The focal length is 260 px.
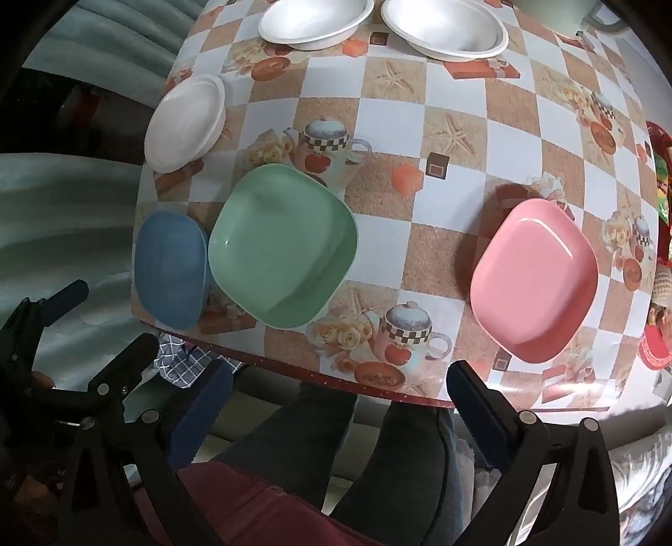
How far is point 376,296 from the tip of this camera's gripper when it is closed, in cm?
11.7

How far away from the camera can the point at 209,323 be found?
10.75 inches

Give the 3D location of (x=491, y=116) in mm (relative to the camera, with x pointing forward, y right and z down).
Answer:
(163, 133, -148)

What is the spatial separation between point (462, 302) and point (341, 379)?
0.157 metres

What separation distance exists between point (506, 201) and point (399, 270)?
12.2cm

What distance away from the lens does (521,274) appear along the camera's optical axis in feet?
0.694

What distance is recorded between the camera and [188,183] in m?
0.212

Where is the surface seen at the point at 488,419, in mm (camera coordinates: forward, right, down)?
(69, 51, 47)

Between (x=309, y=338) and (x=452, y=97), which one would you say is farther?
(x=309, y=338)

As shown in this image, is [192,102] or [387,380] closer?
[192,102]

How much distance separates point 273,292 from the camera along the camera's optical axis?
249 mm

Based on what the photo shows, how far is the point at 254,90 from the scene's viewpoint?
0.571 ft

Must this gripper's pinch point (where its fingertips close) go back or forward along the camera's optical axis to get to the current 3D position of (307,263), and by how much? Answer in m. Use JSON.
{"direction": "forward", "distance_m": 0.105}

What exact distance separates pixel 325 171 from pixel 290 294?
0.119 meters

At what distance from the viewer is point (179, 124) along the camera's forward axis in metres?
0.187

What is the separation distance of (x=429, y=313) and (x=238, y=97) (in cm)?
27.6

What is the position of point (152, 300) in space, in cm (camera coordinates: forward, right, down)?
(26.6, -24.0, 2.1)

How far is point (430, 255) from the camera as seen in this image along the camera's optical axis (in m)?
0.219

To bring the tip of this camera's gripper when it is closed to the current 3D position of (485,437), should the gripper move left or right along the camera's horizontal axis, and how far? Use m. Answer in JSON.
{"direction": "right", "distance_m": 0.051}

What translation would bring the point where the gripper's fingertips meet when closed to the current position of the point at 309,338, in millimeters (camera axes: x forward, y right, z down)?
(136, -33, 21)

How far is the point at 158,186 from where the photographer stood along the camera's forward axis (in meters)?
0.215

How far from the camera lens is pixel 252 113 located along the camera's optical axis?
0.183 m

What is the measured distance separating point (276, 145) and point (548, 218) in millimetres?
260

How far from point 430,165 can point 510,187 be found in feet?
0.262
